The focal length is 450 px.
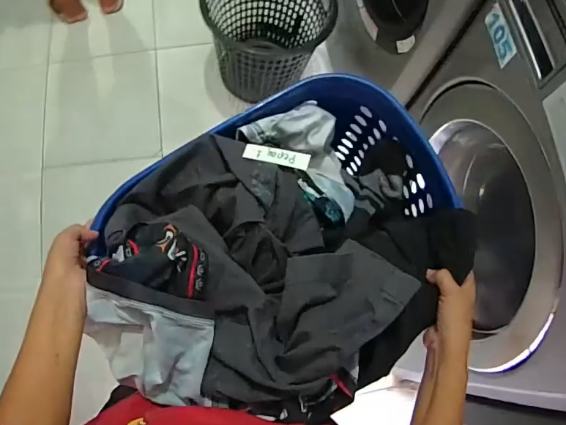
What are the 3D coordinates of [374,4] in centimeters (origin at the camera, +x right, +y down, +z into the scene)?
(28.3, -57.8, 117.6)

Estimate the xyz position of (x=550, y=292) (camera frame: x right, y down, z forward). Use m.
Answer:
(0.407, 0.133, 0.588)

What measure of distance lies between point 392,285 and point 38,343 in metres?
0.346

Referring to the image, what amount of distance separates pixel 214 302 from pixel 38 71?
1.389 meters

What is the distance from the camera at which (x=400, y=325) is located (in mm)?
486

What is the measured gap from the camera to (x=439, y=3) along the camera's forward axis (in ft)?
2.503

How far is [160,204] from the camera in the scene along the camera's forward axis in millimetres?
543

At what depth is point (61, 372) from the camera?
37.5 cm

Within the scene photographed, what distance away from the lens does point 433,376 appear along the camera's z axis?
1.468 feet

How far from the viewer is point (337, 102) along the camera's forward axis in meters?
0.605

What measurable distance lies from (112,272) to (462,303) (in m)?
0.369

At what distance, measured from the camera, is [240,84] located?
52.23 inches

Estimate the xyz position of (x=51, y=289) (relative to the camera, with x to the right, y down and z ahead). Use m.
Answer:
(-0.228, 0.085, 0.409)

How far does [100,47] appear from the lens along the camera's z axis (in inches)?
56.73

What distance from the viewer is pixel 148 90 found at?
1.416m
